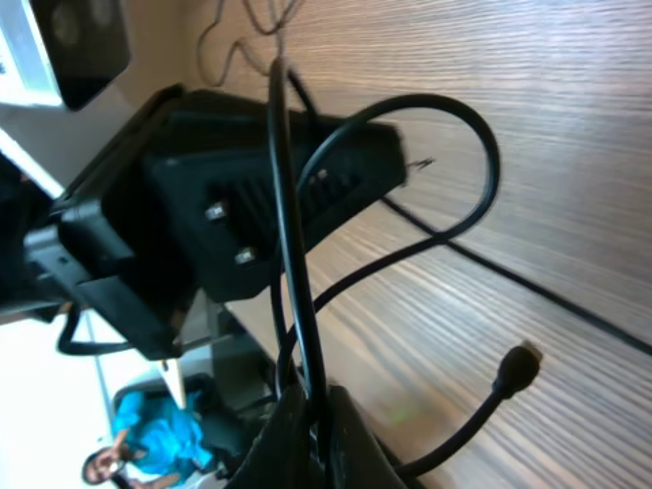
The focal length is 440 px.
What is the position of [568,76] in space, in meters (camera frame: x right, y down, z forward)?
(0.129, -0.089, 0.234)

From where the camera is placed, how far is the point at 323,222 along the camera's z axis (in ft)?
0.483

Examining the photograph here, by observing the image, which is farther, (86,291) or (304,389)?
(86,291)

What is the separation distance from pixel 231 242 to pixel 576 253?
20.2 centimetres

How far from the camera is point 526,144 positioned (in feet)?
0.860

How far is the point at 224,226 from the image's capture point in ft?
0.465

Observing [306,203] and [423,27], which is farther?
[423,27]

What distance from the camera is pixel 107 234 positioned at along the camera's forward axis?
0.394ft

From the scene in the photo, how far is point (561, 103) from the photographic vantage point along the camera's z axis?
9.45 inches

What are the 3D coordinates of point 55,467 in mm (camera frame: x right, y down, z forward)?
(-1465, 1208, 2335)

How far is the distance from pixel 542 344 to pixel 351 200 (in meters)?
0.205

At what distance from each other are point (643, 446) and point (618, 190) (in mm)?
140

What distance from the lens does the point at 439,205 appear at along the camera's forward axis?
1.087ft

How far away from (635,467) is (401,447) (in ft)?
0.756

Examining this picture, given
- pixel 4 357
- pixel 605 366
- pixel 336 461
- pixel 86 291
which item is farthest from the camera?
pixel 4 357

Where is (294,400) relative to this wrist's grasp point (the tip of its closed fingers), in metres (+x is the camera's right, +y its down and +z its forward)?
(-0.004, -0.006, -0.013)

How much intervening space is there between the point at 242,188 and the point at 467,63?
215mm

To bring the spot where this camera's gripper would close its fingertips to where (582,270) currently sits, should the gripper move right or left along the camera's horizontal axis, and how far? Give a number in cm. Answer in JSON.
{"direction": "right", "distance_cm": 14.6}

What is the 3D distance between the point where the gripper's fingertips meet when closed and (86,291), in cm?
8.2

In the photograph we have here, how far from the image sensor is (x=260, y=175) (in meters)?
0.133

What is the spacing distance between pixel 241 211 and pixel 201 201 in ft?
0.041

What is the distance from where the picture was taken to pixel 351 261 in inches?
17.65

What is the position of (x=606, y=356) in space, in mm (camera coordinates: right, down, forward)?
(157, 63, 247)

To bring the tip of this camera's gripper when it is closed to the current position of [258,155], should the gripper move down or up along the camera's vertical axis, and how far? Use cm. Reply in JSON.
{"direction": "up", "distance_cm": 6.1}

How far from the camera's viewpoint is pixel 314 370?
0.288ft

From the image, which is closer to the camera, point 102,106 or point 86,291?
point 86,291

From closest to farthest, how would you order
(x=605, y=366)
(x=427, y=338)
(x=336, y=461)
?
(x=336, y=461), (x=605, y=366), (x=427, y=338)
